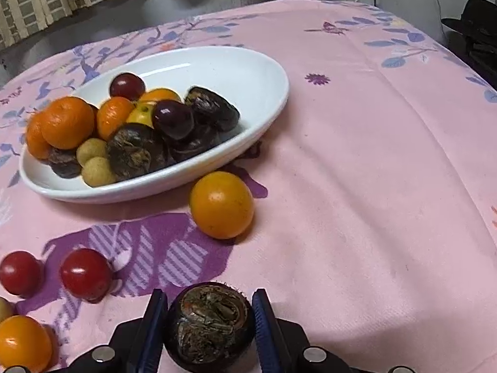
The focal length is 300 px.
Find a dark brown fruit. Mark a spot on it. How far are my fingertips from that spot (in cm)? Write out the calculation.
Where the fingertips would meet: pixel (212, 305), depth: about 12.9 cm
Dark brown fruit: pixel (214, 327), depth: about 10.4 cm
Ahead = object depth - fingertip depth = 10.4 - 12.9 = -2.5 cm
Right of the fingertips: about 0.1 cm
Down from the fingertips: about 0.1 cm
Total distance = sqrt(ahead^2 + right^2 + down^2) = sqrt((-2.5)^2 + 0.1^2 + 0.1^2) = 2.5 cm
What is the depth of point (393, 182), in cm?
17.0
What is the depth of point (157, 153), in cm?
19.0
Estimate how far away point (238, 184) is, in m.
0.16
